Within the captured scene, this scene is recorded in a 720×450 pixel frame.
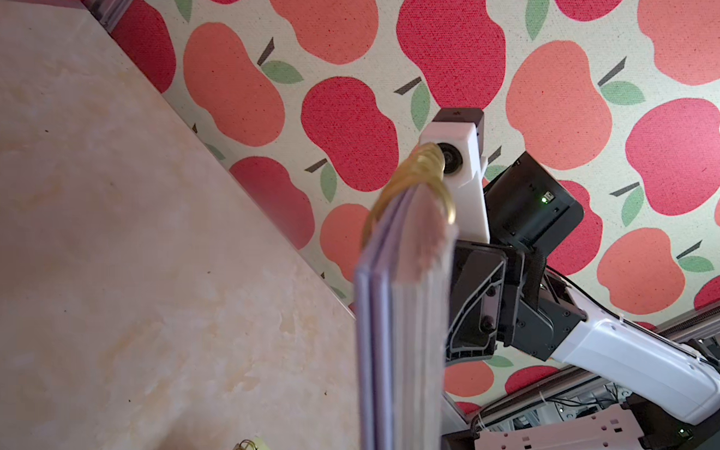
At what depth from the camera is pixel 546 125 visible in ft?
1.86

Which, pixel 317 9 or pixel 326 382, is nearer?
pixel 326 382

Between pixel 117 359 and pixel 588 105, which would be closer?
pixel 117 359

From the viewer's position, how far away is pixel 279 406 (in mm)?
442

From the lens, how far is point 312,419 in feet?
1.53

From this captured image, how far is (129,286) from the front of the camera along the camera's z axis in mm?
386

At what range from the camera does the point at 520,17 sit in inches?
20.66

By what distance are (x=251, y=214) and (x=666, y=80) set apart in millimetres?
657

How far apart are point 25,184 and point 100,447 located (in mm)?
233

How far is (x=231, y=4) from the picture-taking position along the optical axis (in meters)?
0.60

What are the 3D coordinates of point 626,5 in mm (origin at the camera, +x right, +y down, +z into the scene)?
(370, -284, 493)

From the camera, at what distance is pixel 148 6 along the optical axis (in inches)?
24.68

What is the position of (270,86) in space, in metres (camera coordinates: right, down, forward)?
(-0.144, -0.210, 0.633)

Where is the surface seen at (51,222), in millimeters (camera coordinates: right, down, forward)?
(-281, 0, 364)

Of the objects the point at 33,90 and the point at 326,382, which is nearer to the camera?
the point at 33,90

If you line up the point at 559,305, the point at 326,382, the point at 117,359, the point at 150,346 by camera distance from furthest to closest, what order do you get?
the point at 326,382, the point at 150,346, the point at 117,359, the point at 559,305

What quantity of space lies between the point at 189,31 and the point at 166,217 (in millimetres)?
322

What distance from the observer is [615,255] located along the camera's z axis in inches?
24.71

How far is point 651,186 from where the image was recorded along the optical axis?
57.1cm

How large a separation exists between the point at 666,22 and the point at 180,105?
76.0 centimetres

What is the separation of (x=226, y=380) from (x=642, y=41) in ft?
2.26

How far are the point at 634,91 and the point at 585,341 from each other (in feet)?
1.41

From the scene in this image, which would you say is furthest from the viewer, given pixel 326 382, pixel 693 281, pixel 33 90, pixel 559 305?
pixel 693 281
